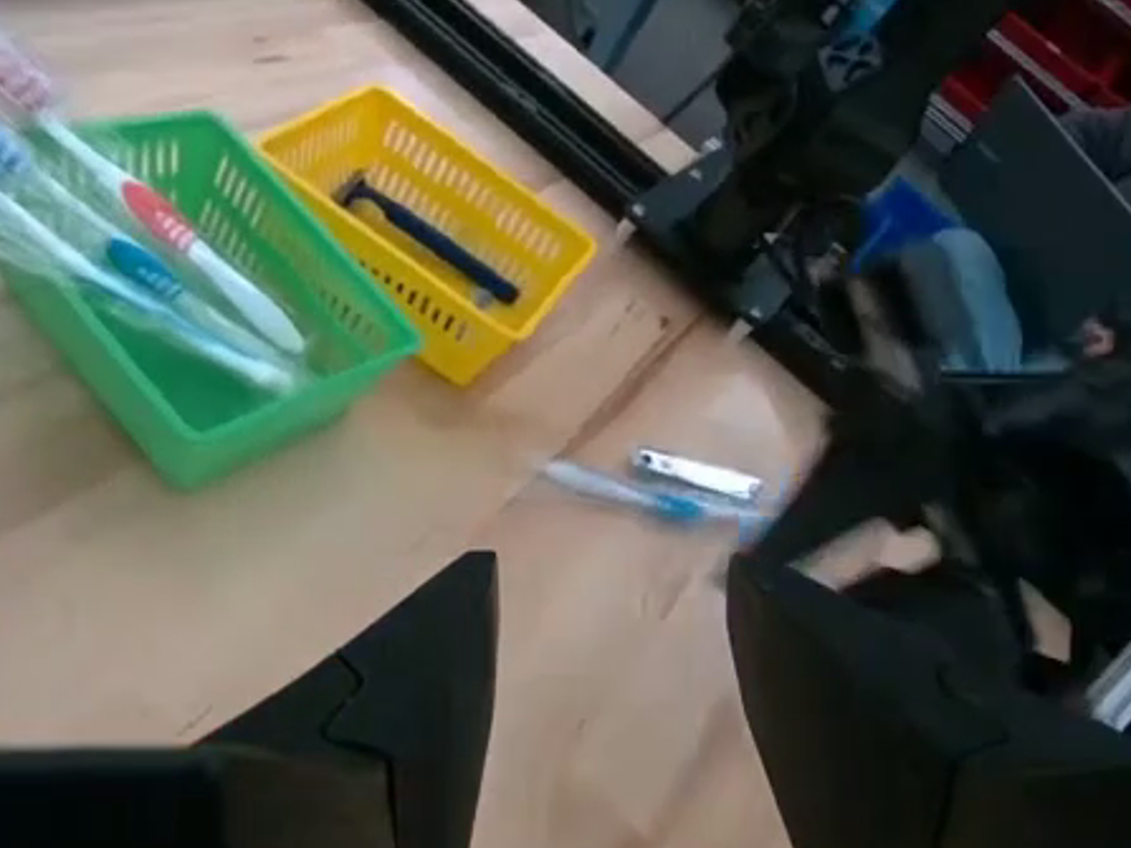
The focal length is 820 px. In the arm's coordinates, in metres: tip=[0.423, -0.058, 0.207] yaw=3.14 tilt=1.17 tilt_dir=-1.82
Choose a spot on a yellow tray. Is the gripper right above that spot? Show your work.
Yellow tray: at (365, 132)
Going straight down, the gripper lands: below the picture
Offset right in the picture ≈ -0.038 m
Offset up in the picture ≈ 0.377 m
Picture right, in the arm's axes = (cos(yaw), sin(yaw)) = (cos(3.14), sin(3.14)) = (-1.000, 0.002)
Picture up, in the arm's axes = (-sin(yaw), cos(yaw)) = (-0.002, -1.000)
Move = offset right × picture right + offset up × picture up = -0.038 × (-1.000, 0.002) + 0.377 × (-0.002, -1.000) = (0.037, -0.377) m
New position = tip + move = (0.423, -0.058) + (0.037, -0.377) = (0.460, -0.435) m
Length of the move = √(0.037² + (-0.377)²) = 0.379 m
Lined up (within 0.02 m)? 0.379 ≥ 0.02, so no
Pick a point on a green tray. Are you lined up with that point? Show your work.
Green tray: at (213, 191)
Going straight down, the gripper lands: below the picture
Offset right in the picture ≈ -0.092 m
Offset up in the picture ≈ 0.286 m
Picture right, in the arm's axes = (cos(yaw), sin(yaw)) = (cos(3.14), sin(3.14)) = (-1.000, 0.002)
Picture up, in the arm's axes = (-sin(yaw), cos(yaw)) = (-0.002, -1.000)
Move = offset right × picture right + offset up × picture up = -0.092 × (-1.000, 0.002) + 0.286 × (-0.002, -1.000) = (0.091, -0.286) m
New position = tip + move = (0.423, -0.058) + (0.091, -0.286) = (0.514, -0.344) m
Length of the move = √(0.091² + (-0.286)²) = 0.300 m
Lined up (within 0.02 m)? 0.300 ≥ 0.02, so no
